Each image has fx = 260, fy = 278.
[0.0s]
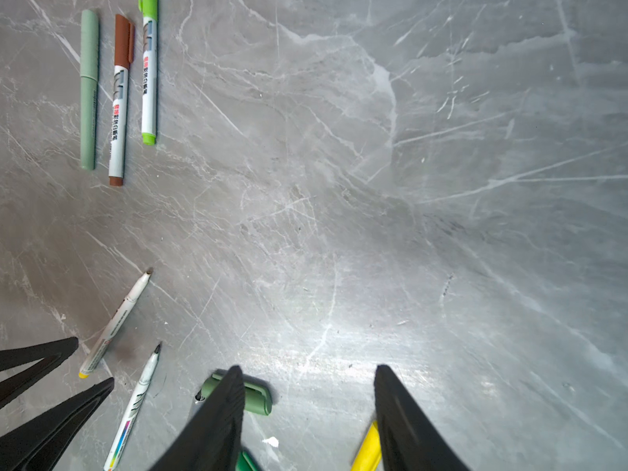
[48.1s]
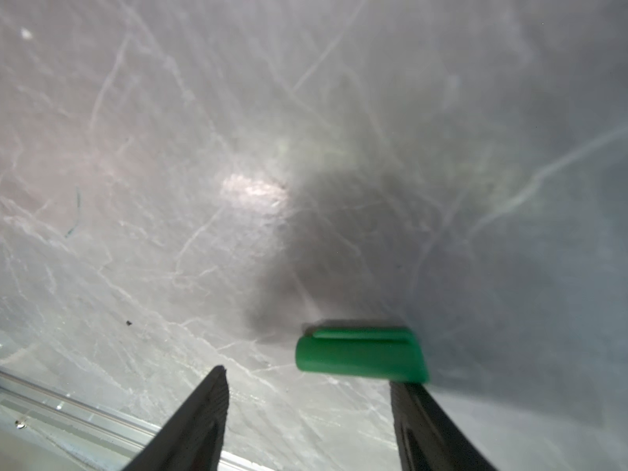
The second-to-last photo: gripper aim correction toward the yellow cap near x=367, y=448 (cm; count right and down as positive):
(3.8, 11.2)
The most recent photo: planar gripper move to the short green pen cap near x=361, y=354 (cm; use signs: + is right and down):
(1.7, -1.4)
